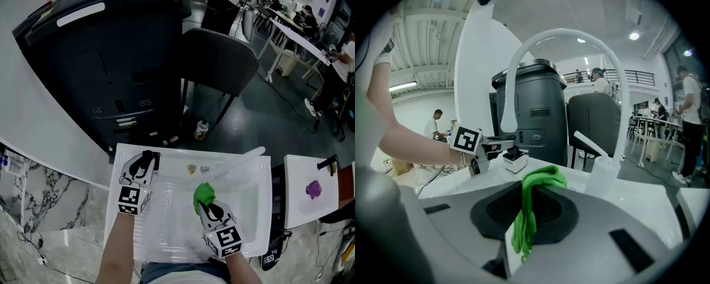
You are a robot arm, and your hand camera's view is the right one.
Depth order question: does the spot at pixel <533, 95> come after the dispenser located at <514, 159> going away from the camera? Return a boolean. True
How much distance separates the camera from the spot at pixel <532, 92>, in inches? 18.6
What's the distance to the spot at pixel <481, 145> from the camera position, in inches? 8.0
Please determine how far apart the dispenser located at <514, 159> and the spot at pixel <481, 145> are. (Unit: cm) 12.4
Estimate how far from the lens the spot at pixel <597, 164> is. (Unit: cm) 13.6
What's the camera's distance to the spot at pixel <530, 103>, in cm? 49.4
